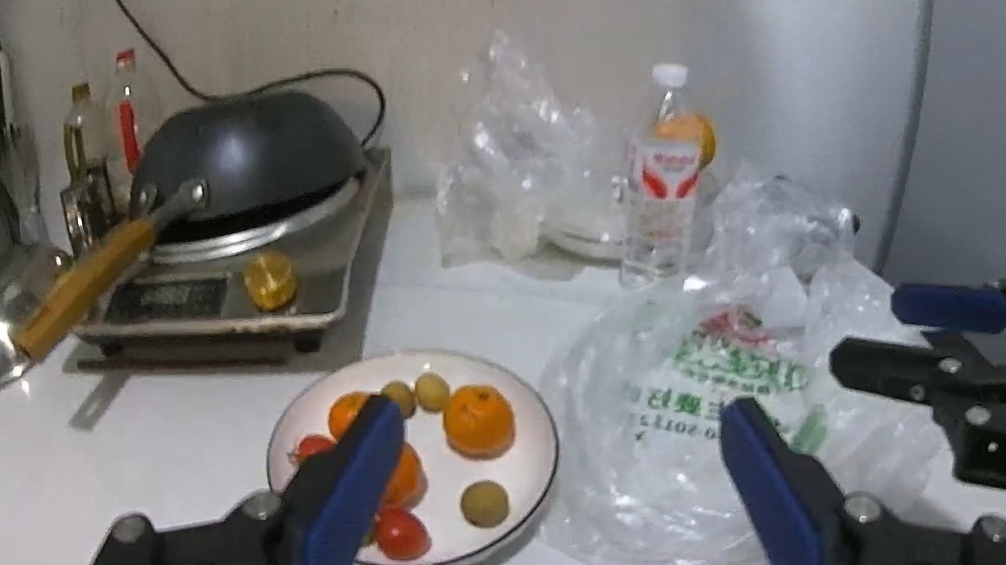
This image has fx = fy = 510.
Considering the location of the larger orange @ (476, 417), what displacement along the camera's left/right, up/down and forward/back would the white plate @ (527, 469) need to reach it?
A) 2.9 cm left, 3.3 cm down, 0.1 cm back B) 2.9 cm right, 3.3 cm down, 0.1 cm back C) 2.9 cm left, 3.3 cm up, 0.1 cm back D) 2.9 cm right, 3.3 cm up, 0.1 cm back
C) 2.9 cm left, 3.3 cm up, 0.1 cm back
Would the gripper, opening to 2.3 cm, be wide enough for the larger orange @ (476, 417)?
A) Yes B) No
B) No
